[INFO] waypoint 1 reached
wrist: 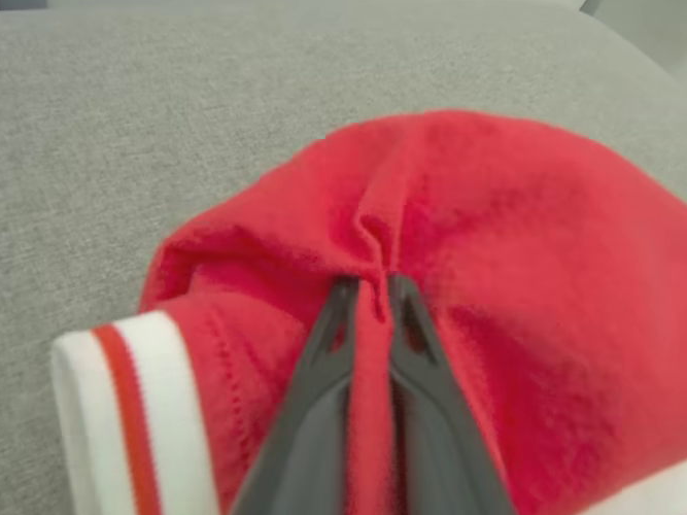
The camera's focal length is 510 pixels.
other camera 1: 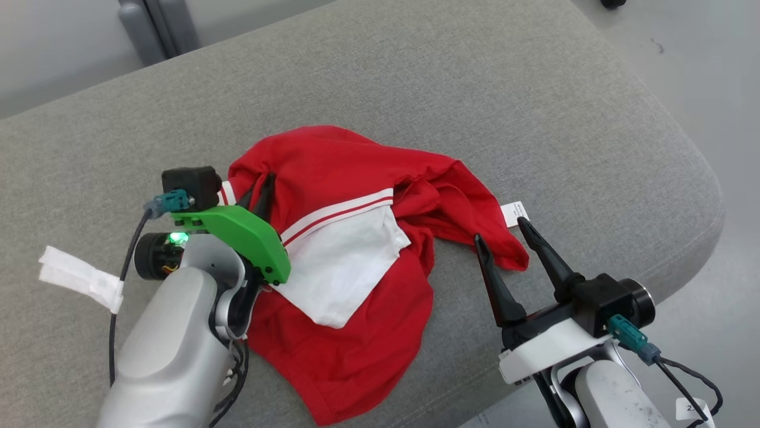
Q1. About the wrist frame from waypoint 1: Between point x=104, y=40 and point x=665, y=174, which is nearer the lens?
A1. point x=104, y=40

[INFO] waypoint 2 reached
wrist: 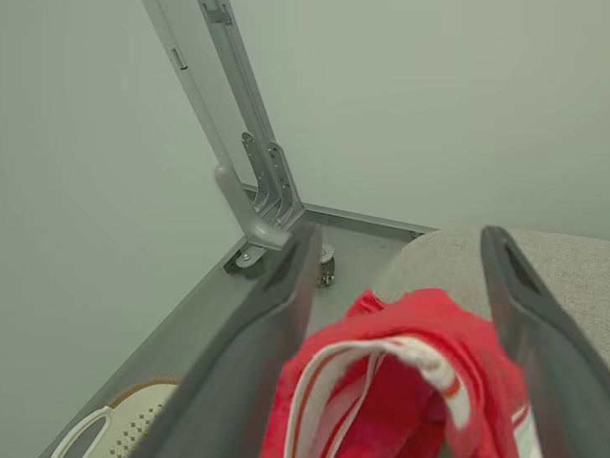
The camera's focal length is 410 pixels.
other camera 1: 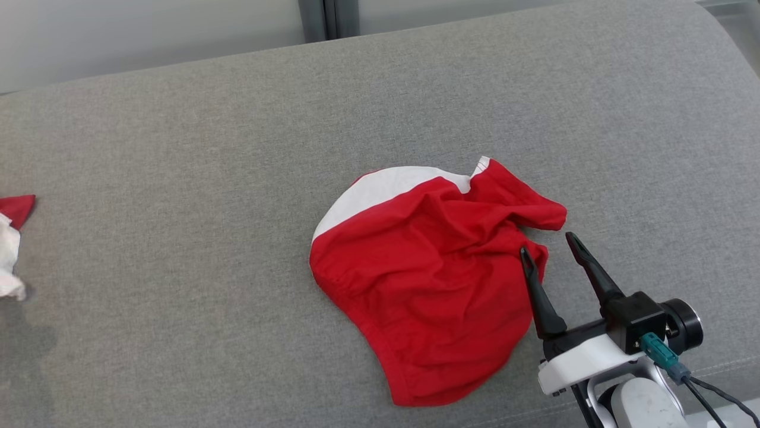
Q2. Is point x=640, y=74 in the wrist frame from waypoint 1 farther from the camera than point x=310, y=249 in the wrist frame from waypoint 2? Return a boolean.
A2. true

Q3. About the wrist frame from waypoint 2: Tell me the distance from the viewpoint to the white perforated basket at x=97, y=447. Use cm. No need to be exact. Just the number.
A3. 62

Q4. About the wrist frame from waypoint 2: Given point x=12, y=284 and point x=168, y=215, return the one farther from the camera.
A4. point x=168, y=215

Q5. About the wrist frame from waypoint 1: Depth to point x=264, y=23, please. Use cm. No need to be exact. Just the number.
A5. 28

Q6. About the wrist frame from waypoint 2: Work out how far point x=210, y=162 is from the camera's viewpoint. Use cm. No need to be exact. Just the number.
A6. 79

